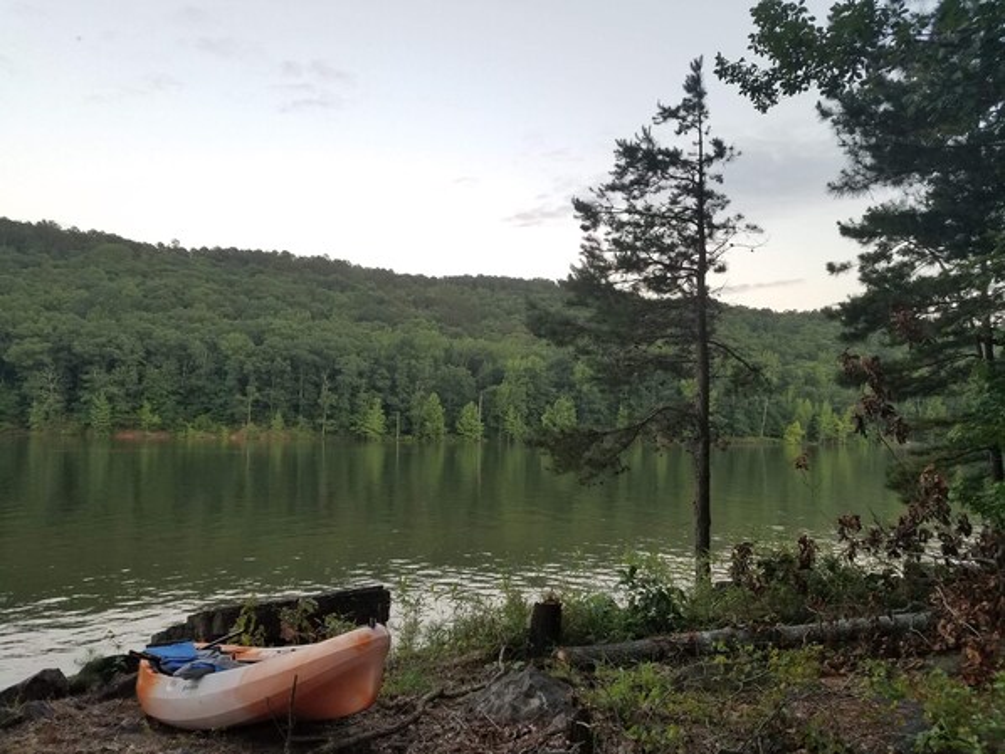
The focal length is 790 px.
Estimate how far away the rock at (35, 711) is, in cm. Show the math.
Opposite edges: (20, 712), (54, 708)
True size ≈ 34.0 cm
Size in pixels = √((54 - 20)² + (712 - 708)²) = 34 px
Depth = focal length · true size / size in pixels = 790 · 34.0 / 34 = 790.0 cm
